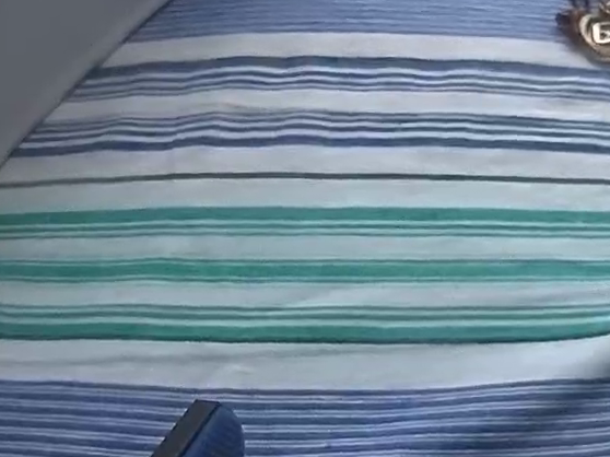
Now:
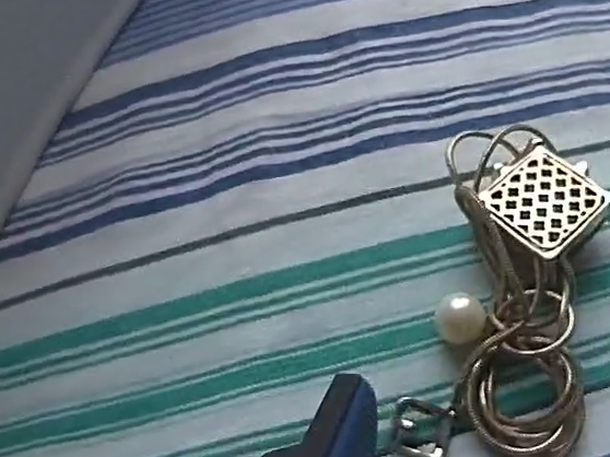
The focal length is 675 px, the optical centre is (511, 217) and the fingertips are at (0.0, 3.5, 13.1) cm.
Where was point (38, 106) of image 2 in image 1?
[72, 62]
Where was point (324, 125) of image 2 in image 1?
[261, 118]
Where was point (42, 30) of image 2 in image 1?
[88, 5]
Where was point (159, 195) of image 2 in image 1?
[137, 139]
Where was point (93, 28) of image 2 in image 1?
[127, 13]
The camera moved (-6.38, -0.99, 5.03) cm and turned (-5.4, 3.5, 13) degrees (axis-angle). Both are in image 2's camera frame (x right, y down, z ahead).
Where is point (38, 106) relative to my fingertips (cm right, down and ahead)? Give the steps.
In image 1: (72, 62)
Lens distortion: too large to triangulate
Estimated depth ≈ 15.7 cm
Right of the camera ≈ -13.5 cm
Down from the camera ≈ -3.2 cm
From the fingertips = (right, down, depth) - fingertips = (-13.5, -3.2, 15.7) - (0.0, 3.5, 13.1) = (-13.5, -6.7, 2.6) cm
Between the fingers? no
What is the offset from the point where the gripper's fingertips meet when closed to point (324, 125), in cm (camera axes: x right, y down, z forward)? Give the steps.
In image 1: (261, 118)
Lens distortion: too large to triangulate
Estimated depth ≈ 17.6 cm
Right of the camera ≈ -5.0 cm
Down from the camera ≈ -2.5 cm
From the fingertips = (right, down, depth) - fingertips = (-5.0, -2.5, 17.6) - (0.0, 3.5, 13.1) = (-5.0, -6.0, 4.5) cm
Between the fingers? no
